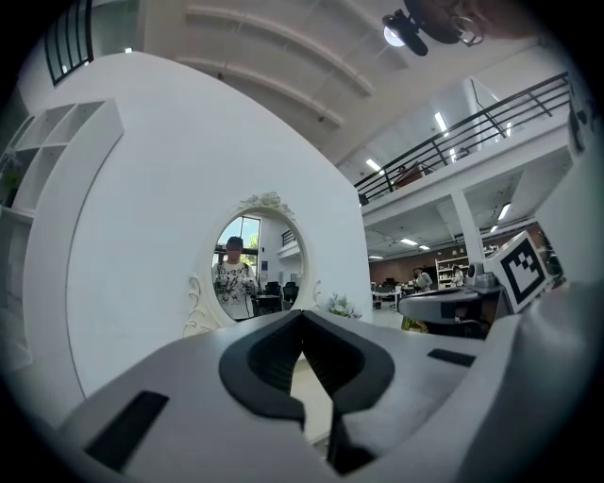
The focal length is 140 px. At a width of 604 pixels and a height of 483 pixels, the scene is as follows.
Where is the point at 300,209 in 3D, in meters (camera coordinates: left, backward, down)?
(0.005, -0.803, -0.188)

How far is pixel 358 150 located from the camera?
3.575 metres

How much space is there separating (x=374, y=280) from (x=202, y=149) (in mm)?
6474

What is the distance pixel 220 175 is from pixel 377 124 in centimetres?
419.8

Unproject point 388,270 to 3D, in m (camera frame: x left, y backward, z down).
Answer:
(-3.597, -5.334, 1.143)

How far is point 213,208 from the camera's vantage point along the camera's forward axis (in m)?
0.559

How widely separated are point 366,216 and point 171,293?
3.369 meters

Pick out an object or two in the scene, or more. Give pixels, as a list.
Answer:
- mirror [253,268]

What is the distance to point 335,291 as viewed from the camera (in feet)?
2.650

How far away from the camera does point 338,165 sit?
4.243 metres

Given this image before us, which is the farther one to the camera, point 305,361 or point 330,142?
point 330,142

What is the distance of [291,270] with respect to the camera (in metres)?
0.717

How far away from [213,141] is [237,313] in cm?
88.3

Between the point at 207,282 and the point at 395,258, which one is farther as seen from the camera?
the point at 395,258

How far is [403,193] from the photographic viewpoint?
2.266 m

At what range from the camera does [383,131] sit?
286.9 cm

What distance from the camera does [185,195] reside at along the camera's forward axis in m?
0.503

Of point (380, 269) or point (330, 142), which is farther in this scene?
point (380, 269)
